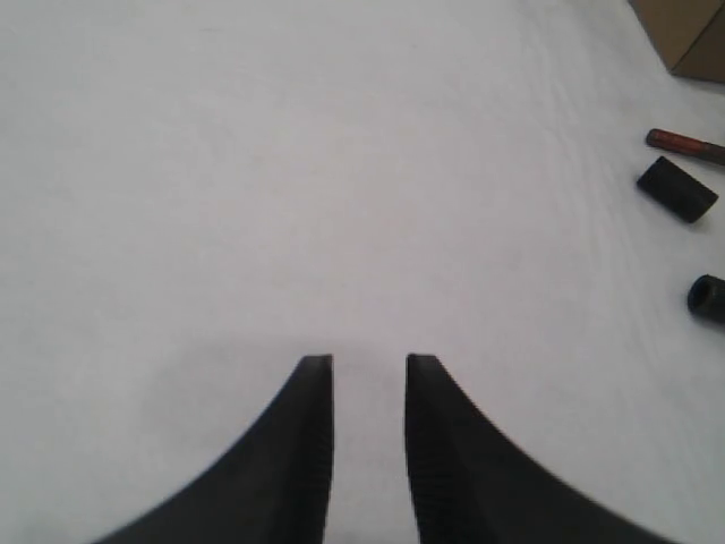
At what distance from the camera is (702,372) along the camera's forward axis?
226 mm

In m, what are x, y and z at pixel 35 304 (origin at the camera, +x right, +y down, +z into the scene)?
(-0.109, 0.019, 0.188)

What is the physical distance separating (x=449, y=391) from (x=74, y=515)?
121 mm

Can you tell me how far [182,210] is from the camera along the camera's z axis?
0.729 ft

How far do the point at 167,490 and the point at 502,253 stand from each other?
15.6 cm

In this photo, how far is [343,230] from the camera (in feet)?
0.76

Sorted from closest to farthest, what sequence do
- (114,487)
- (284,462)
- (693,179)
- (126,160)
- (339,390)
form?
(284,462) < (114,487) < (339,390) < (126,160) < (693,179)

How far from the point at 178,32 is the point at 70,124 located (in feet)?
0.26

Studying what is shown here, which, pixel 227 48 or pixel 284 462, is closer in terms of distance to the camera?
pixel 284 462

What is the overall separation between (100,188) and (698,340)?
0.821 feet

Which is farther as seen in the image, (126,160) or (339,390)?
(126,160)

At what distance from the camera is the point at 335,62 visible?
296 millimetres

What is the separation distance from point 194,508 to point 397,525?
4.76 inches

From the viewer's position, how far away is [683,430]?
8.23 inches

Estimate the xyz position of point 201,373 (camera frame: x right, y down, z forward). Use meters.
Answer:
(-0.054, 0.041, 0.185)

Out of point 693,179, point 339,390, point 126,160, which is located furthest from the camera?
point 693,179

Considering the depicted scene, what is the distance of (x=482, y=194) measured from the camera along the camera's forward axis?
0.853 feet

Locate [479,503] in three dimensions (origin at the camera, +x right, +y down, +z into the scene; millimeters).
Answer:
(14, 30, 66)

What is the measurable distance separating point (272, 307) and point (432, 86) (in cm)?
16.0

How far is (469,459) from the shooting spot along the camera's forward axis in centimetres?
7.7

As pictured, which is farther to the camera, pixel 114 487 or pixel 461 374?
pixel 461 374

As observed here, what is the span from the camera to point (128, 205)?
218 millimetres

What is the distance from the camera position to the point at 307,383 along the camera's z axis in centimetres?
10.1
